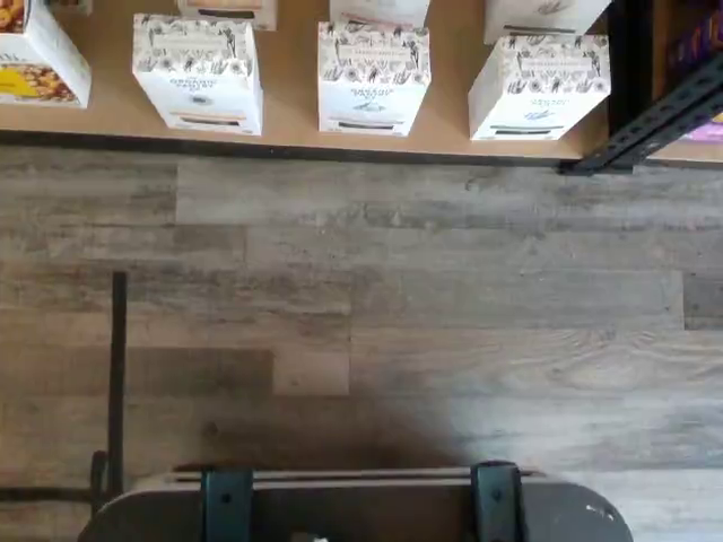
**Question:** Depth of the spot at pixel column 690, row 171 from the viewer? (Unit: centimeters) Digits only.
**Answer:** 102.2

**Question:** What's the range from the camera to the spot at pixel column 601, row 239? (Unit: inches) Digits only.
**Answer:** 39.3

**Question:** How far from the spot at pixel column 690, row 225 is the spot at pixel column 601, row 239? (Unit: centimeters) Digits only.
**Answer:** 13.7

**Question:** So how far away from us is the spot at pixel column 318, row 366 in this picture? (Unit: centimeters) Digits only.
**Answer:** 94.4

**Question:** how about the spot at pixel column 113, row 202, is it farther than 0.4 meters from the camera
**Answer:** Yes.

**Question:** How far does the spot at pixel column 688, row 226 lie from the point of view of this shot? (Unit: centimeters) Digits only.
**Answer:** 101.1

